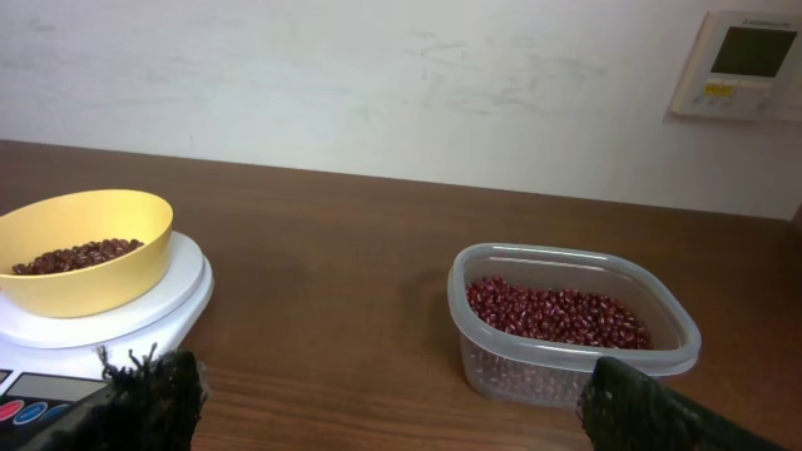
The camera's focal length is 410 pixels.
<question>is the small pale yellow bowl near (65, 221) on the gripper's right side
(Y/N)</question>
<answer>N.</answer>
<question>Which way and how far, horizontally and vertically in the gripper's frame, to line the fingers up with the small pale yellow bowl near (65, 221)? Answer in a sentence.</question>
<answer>The in-plane displacement from the gripper axis to the small pale yellow bowl near (65, 221) amounts to 10.7 in to the left and 2.4 in down.</answer>
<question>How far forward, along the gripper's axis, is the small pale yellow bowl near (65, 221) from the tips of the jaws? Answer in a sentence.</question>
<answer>The approach depth from the fingertips to the small pale yellow bowl near (65, 221) is about 8.9 in.</answer>
